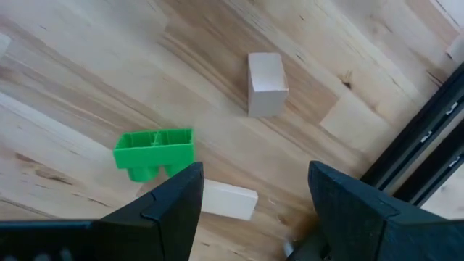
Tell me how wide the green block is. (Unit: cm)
The green block is roughly 4.0 centimeters across.

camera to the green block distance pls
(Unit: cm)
The picture puts the green block at a depth of 18.7 centimeters.

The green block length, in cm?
The longest side of the green block is approximately 6.3 centimeters.

